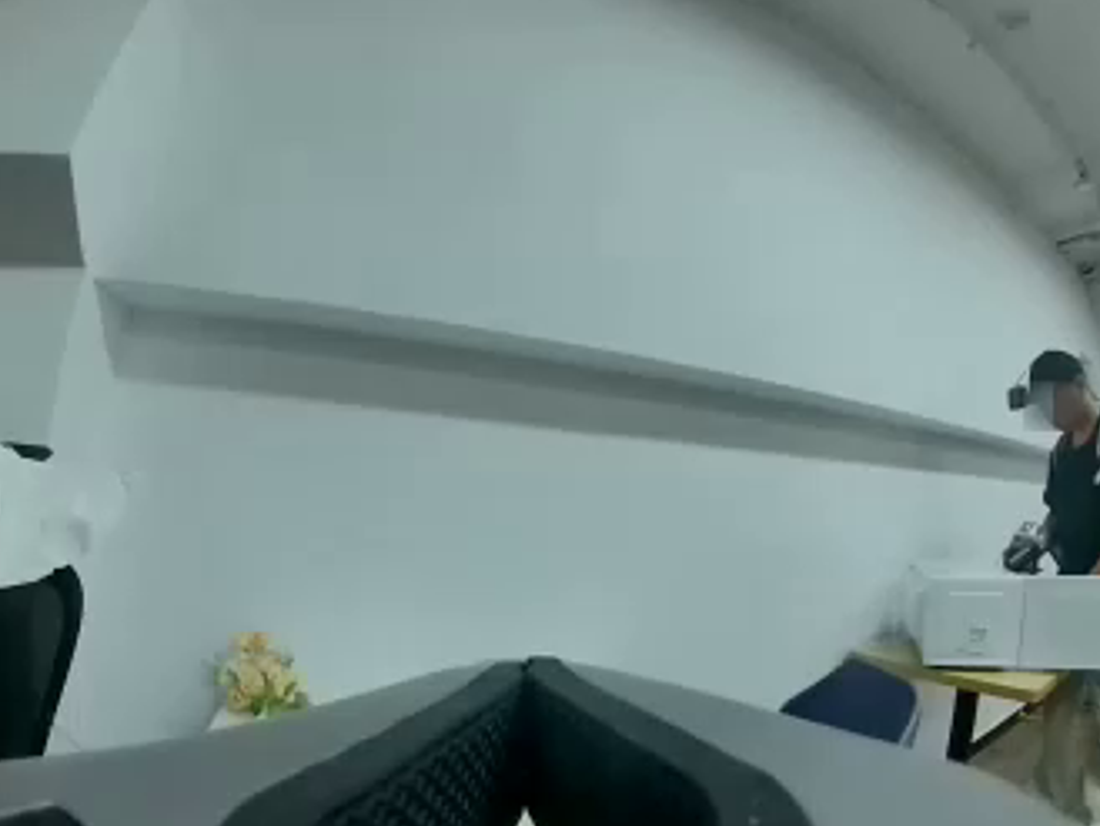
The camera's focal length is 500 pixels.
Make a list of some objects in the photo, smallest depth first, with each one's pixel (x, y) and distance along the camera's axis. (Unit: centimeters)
yellow flower bouquet: [255, 677]; 70.0 cm
black chair: [857, 697]; 87.5 cm

